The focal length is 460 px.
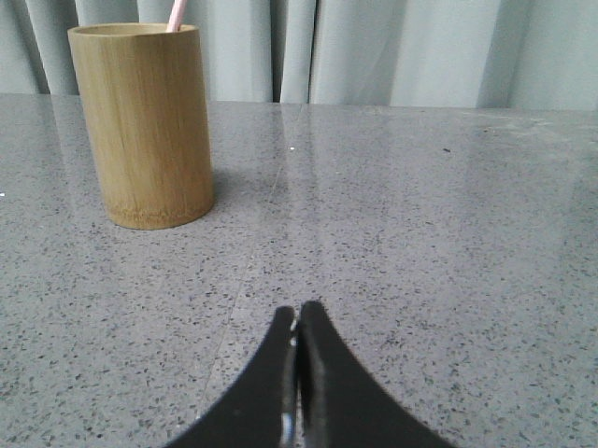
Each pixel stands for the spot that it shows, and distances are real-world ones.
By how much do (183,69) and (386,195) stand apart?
0.617ft

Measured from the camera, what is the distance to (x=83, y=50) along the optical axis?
27.1cm

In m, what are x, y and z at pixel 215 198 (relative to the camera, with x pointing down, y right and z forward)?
(-0.012, -0.065, 0.371)

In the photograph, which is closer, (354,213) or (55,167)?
(354,213)

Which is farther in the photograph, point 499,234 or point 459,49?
point 459,49

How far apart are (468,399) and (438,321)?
49 millimetres

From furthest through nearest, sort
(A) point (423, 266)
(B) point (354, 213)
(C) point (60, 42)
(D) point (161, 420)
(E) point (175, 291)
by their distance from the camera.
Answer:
(C) point (60, 42)
(B) point (354, 213)
(A) point (423, 266)
(E) point (175, 291)
(D) point (161, 420)

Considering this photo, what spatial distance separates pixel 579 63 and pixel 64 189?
651 mm

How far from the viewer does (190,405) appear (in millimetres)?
191

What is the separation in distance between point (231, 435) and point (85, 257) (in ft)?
0.854

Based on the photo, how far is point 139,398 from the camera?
0.640 ft

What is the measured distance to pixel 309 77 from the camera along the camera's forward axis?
655 mm

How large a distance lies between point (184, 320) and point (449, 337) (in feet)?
0.441

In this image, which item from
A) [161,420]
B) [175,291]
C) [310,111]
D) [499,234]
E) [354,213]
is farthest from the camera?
[310,111]

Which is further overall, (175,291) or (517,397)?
(175,291)

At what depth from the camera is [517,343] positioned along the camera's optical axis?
0.226 meters

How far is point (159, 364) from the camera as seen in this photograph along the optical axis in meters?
0.212

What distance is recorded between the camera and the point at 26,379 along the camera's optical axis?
8.01 inches

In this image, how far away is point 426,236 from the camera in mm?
320

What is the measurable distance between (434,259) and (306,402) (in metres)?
0.221

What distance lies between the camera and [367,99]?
67.9cm

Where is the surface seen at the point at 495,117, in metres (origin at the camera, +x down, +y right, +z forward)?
(-0.125, 0.259, 0.601)

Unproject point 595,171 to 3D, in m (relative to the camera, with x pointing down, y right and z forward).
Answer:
(-0.039, 0.278, 0.431)
